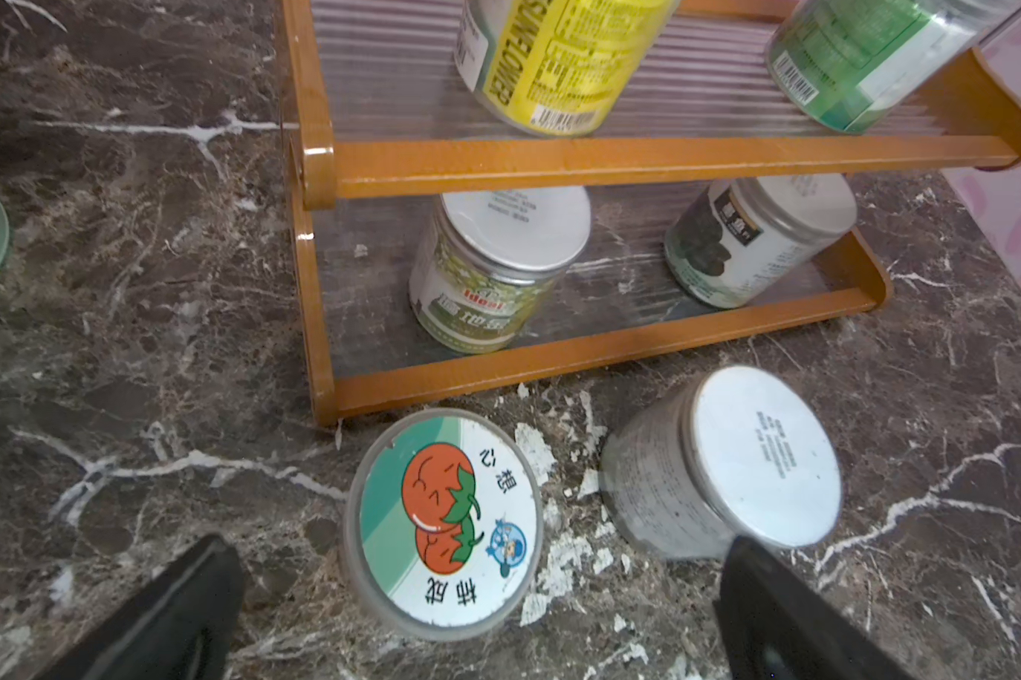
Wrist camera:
Measured across, the tomato jar at pixel (444, 497) comes to 8.2 cm.
The actual distance between the tomato jar at pixel (444, 497) and the white lid at pixel (762, 442) is close to 16.1 cm.
